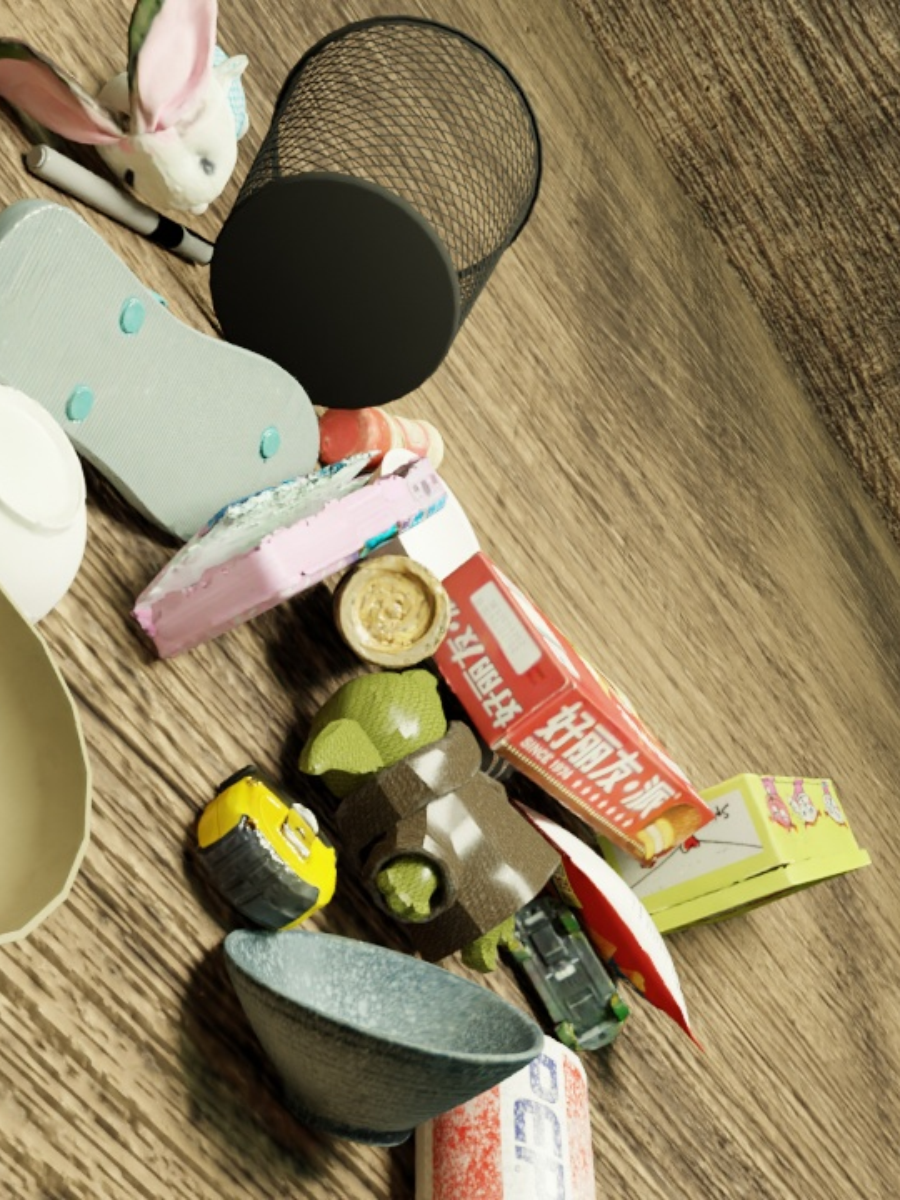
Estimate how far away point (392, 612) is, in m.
0.767
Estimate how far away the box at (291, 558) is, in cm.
76.3
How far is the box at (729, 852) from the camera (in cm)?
107.7
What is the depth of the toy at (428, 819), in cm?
75.1
